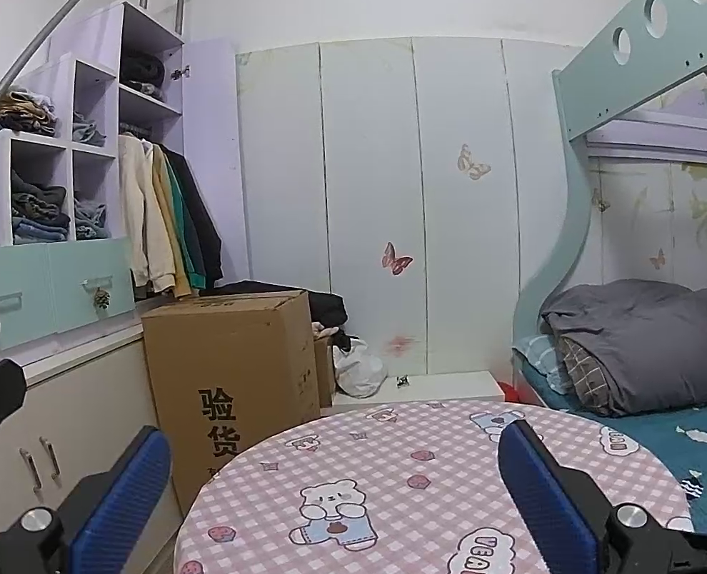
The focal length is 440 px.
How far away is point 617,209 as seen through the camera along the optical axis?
166.1 centimetres

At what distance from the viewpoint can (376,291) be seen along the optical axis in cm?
182.0

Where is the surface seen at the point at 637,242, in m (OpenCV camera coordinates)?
(1.264, -0.210, 1.664)

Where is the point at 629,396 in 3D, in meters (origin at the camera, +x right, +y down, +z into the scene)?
(0.801, 0.306, 1.065)

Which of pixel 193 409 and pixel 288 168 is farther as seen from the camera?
pixel 288 168

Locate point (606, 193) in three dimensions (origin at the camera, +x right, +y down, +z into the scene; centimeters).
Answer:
(109.9, -41.5, 165.9)

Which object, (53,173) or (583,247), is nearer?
(53,173)

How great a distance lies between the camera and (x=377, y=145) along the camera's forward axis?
174.9 cm

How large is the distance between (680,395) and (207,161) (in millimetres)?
1944

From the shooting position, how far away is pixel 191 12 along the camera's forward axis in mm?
1749

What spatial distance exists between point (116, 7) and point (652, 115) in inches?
77.48

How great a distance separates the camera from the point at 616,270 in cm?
168.9

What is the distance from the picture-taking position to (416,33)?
1.679m

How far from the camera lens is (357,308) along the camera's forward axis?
183.4 centimetres

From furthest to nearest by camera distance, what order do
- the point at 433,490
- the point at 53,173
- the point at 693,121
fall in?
1. the point at 693,121
2. the point at 53,173
3. the point at 433,490

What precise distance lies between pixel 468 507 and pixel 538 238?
152.9cm

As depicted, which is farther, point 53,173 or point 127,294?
point 127,294

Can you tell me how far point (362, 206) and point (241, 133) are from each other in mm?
619

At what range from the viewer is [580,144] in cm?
162.4

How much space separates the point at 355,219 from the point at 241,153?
1.885 ft

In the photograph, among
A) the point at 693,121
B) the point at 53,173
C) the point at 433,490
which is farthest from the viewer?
the point at 693,121

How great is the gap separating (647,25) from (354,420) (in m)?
1.225

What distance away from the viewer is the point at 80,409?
0.895 m
